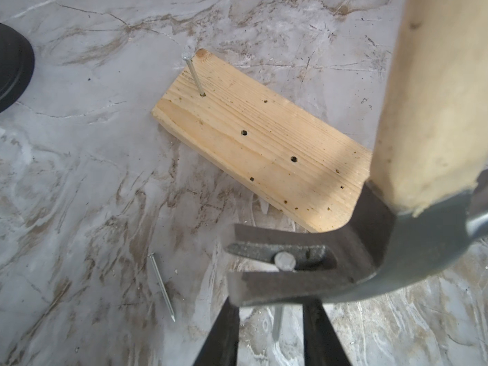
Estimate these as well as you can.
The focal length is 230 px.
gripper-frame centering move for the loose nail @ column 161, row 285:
left 9 cm; down 9 cm
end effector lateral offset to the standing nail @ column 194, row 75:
left 6 cm
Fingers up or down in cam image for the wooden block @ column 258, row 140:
up
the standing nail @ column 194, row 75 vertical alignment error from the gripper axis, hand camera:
up 7 cm
